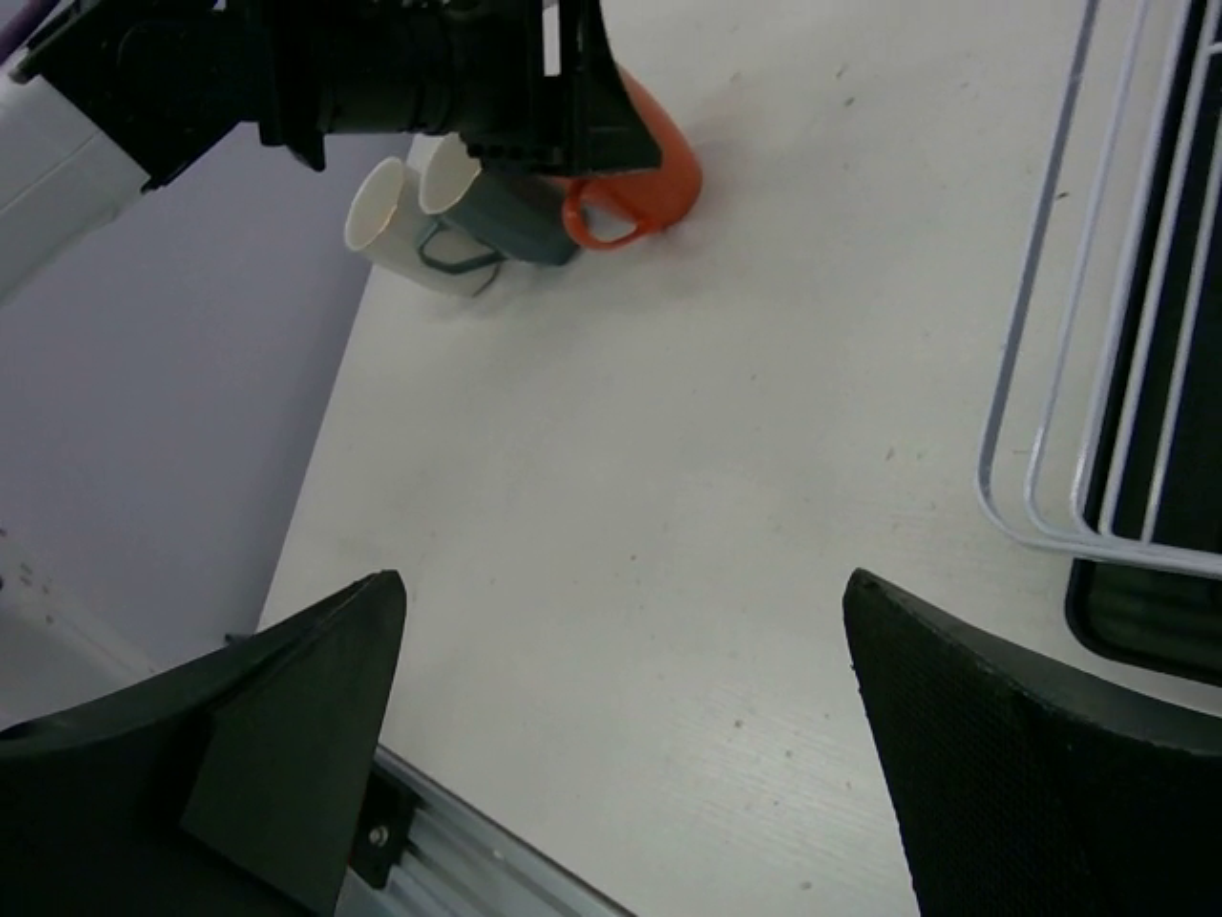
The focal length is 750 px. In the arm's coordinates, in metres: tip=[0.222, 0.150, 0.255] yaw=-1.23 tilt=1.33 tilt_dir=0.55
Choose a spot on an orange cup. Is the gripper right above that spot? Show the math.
Orange cup: pixel (655, 199)
Where the gripper would land: (992, 671)
Offset right in the image ≈ -0.148 m
Offset up in the image ≈ 0.312 m
Image right, in the arm's axes = (cos(yaw), sin(yaw)) = (cos(-1.23), sin(-1.23)) = (0.334, -0.942)
Image up, in the arm's axes = (-sin(yaw), cos(yaw)) = (0.942, 0.334)
Move = offset right × image right + offset up × image up = -0.148 × (0.334, -0.942) + 0.312 × (0.942, 0.334) = (0.244, 0.244) m
New position = tip + move = (0.222, 0.150) + (0.244, 0.244) = (0.466, 0.394) m
Distance to move = √(0.244² + 0.244²) = 0.345 m
Lined up (within 0.02 m)? 0.345 ≥ 0.02, so no
